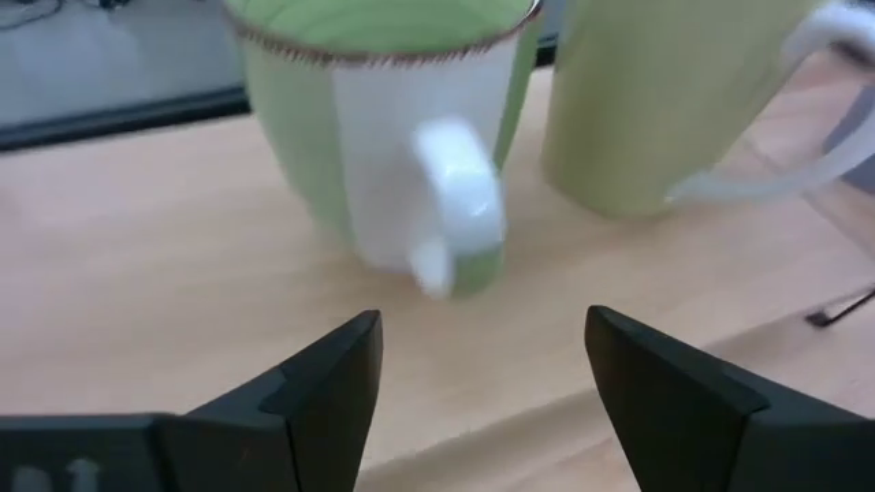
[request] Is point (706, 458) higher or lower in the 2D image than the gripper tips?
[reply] Lower.
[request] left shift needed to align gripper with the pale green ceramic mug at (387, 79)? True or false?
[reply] True.
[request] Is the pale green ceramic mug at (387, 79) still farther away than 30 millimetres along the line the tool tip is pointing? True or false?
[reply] False.
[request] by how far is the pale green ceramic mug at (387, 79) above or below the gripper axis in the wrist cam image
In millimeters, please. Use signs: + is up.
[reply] +57
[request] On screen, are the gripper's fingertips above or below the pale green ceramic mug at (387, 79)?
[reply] Below.
